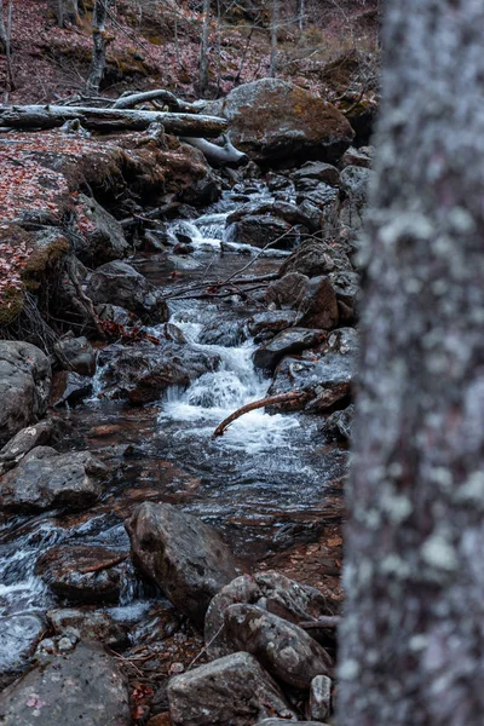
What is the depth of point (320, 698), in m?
3.10
